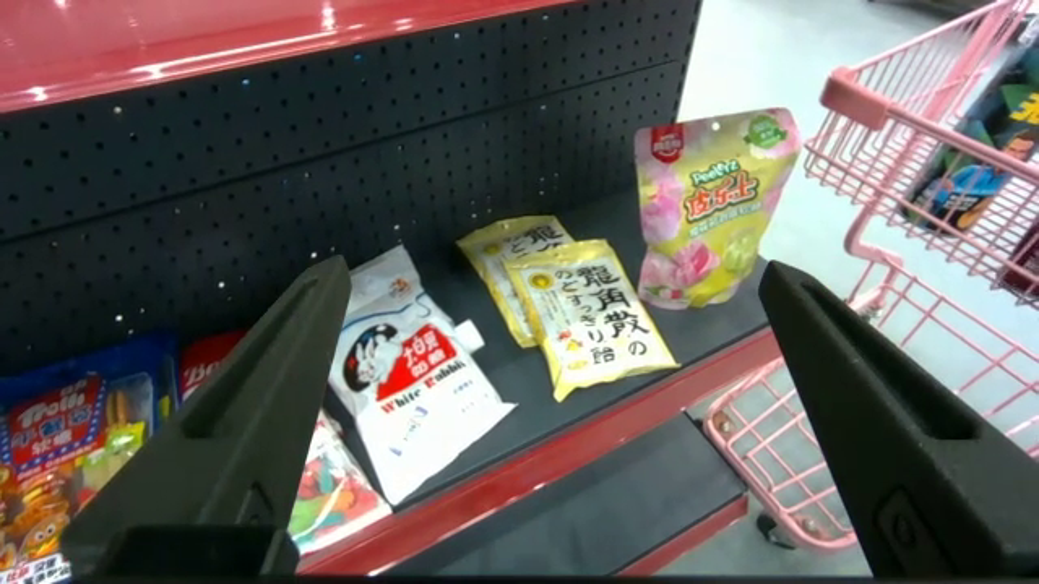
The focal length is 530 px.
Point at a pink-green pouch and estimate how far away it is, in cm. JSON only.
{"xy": [713, 205], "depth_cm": 52.3}
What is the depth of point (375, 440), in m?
0.456
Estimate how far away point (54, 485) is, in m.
0.419
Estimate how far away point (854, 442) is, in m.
0.093
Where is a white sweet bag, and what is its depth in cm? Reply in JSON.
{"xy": [406, 382], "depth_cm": 47.9}
